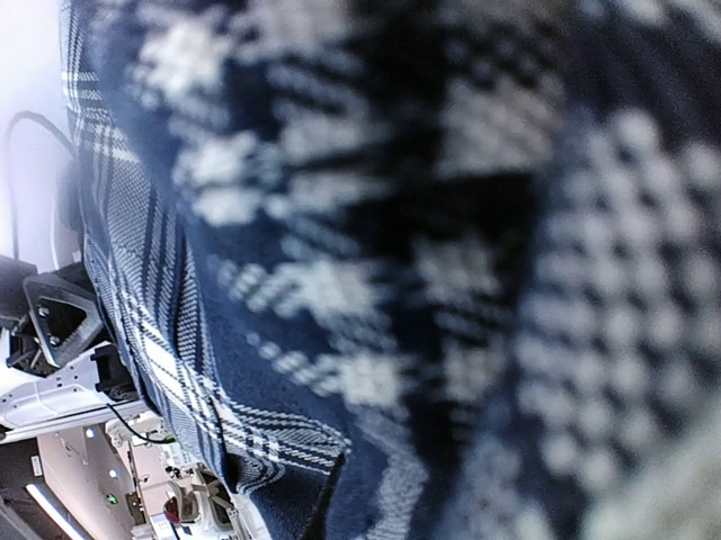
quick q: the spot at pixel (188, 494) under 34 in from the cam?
nope
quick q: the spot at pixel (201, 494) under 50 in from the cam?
nope
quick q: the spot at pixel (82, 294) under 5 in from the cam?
nope
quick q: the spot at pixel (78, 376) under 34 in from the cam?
yep
